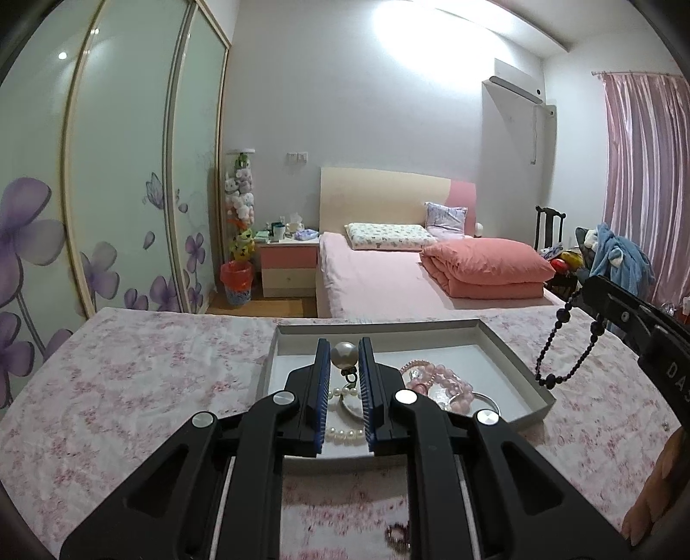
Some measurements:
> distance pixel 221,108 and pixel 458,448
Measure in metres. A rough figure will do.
2.5
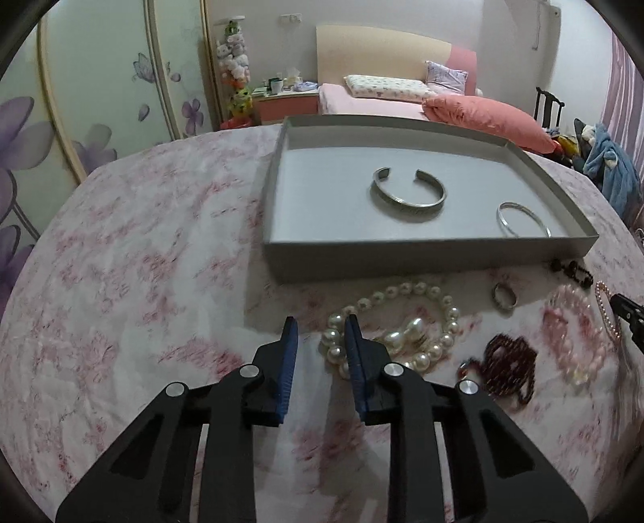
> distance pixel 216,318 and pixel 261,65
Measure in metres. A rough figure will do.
2.2
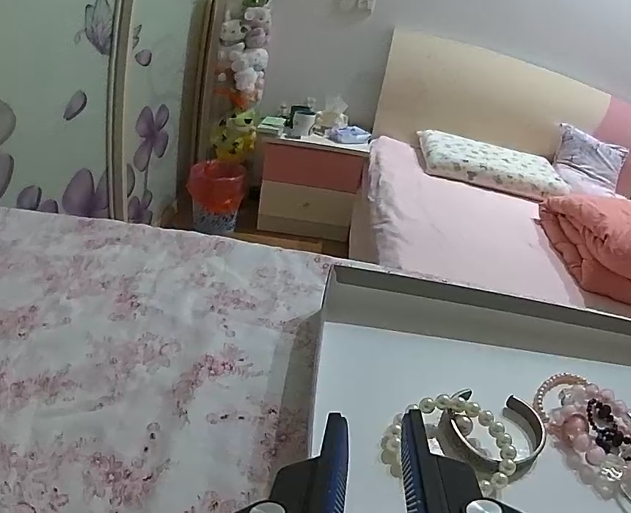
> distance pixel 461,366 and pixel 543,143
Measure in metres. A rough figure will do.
2.1
